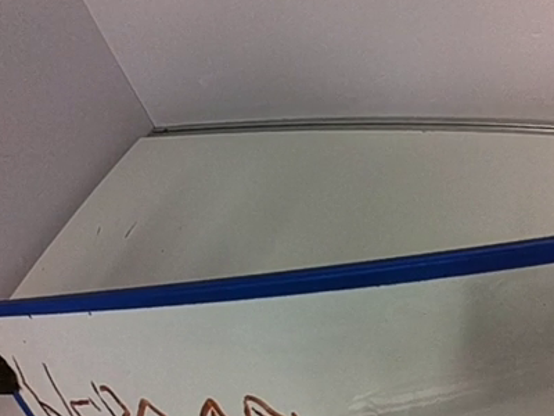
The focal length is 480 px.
<question>Is pixel (155, 194) or is pixel (450, 265) the farther one from the camera?</question>
<answer>pixel (155, 194)</answer>
<question>Say how far pixel (464, 46) is from pixel (155, 194).</question>
<answer>42.2 cm</answer>
<question>Please report the distance between the lens and pixel (479, 271).</question>
<answer>11.0 cm</answer>
<question>What's the camera depth reading for pixel (502, 132)?</question>
<answer>46.8 cm</answer>
